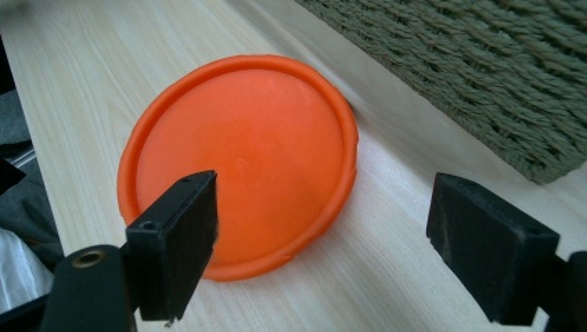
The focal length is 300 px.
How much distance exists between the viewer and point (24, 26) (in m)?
0.33

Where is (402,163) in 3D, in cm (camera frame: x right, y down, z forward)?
(6.5, -0.1, 17.8)

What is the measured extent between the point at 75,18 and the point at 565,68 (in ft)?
1.34

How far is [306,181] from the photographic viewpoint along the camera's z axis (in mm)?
178

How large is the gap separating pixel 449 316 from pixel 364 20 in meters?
0.18

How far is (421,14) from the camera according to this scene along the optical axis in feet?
0.51

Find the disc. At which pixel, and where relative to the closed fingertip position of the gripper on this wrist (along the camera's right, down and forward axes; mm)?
(242, 154), offset (-41, -14, 84)

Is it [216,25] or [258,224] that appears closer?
[258,224]

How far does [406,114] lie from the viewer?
7.55 inches

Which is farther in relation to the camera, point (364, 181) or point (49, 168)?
point (49, 168)

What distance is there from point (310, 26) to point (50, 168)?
23.3cm

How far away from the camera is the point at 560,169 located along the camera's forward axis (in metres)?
0.14

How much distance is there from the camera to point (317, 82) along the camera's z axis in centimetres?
19.0

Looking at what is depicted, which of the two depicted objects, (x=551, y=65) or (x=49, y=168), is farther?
(x=49, y=168)

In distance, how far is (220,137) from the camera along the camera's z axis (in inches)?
7.97

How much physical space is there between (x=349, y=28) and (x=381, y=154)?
9.7cm

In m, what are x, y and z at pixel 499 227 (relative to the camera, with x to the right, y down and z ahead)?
(0.047, 0.014, 0.069)

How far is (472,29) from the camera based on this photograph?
13.5 cm
